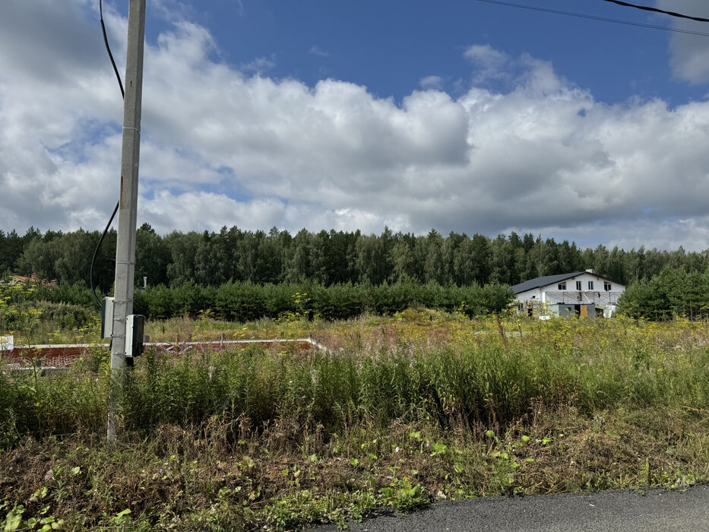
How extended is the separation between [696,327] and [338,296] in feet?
61.7

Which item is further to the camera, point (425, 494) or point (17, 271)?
point (17, 271)

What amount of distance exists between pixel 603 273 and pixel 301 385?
86.7 meters

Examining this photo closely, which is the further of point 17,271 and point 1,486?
point 17,271

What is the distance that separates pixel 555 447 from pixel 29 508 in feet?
14.0

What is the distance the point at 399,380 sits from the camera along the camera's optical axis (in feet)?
14.6

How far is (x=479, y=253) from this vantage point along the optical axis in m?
67.4

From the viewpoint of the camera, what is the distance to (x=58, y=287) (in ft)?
76.1

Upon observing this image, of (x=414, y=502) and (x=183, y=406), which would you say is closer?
(x=414, y=502)

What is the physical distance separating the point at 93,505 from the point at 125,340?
58.0 inches

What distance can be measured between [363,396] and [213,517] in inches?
72.1

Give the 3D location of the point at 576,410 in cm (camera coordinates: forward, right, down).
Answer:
(446, 237, 155)

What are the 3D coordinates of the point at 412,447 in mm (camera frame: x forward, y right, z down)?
(3857, 533, 1673)

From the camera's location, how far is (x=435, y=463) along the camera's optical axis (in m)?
3.63

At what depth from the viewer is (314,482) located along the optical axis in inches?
132

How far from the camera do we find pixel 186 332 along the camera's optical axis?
14.2m

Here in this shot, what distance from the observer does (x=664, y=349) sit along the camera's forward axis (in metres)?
6.73

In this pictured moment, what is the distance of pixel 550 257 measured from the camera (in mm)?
70562

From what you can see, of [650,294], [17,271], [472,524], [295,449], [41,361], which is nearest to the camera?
[472,524]

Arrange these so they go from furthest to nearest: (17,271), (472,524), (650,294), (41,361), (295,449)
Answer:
1. (17,271)
2. (650,294)
3. (41,361)
4. (295,449)
5. (472,524)

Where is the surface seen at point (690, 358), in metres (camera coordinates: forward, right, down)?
(5.85, 4.70, 1.29)

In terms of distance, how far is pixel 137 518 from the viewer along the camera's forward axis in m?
2.94

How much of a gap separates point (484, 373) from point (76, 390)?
414 centimetres
